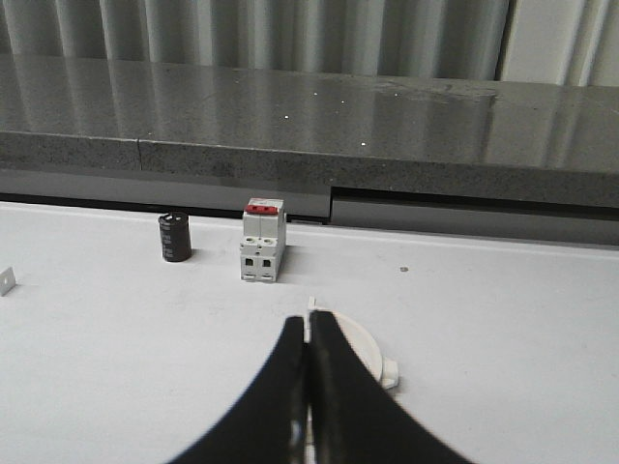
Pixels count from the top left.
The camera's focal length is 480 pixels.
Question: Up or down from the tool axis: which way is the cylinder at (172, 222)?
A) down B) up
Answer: A)

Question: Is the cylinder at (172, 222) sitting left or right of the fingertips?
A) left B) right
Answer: A)

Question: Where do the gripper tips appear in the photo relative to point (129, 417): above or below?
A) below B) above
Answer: B)

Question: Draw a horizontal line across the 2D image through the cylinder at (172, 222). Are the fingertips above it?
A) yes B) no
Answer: B)

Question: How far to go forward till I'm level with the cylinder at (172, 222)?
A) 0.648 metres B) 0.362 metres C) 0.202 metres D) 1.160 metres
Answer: B)

